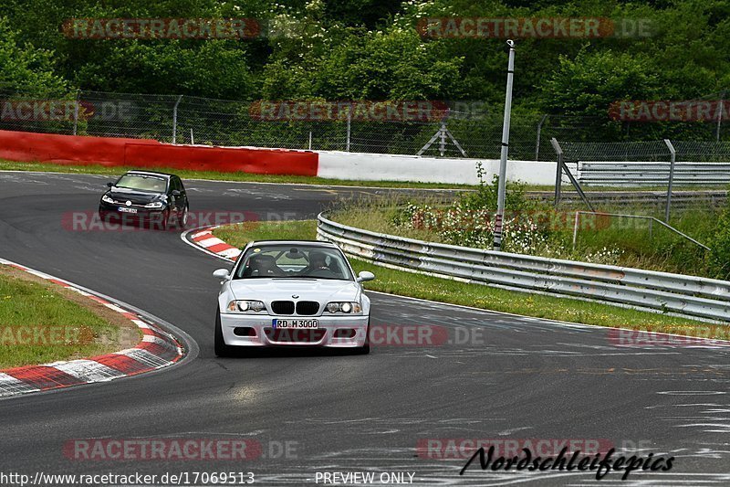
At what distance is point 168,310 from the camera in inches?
613

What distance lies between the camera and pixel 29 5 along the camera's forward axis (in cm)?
5322

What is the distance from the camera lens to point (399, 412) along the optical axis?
8.82 m

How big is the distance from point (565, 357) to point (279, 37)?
152 ft

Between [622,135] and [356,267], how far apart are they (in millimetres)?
22542

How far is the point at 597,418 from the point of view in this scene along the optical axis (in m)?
8.72

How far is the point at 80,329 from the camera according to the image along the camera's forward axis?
1246 cm

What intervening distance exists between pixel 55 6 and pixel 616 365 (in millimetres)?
44705

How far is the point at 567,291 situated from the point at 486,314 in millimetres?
3279

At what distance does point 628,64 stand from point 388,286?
3079 cm

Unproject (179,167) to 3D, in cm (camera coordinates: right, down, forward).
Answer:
(-637, -260, 3738)

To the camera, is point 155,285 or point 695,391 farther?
point 155,285

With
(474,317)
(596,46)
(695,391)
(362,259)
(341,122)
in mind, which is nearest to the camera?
(695,391)

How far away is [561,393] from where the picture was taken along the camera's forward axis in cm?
992

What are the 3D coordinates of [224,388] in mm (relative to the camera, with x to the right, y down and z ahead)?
(-1265, 1310, 9836)

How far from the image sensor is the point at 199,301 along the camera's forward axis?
16.7m

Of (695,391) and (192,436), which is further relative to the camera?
(695,391)

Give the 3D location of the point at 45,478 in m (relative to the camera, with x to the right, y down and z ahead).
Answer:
(-1.91, 1.40, 6.50)

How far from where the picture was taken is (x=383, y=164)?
128 feet

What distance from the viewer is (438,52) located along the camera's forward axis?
169ft

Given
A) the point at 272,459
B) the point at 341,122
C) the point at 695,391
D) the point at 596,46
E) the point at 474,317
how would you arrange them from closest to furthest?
the point at 272,459
the point at 695,391
the point at 474,317
the point at 341,122
the point at 596,46

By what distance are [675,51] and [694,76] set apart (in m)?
3.34

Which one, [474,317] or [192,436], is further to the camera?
[474,317]
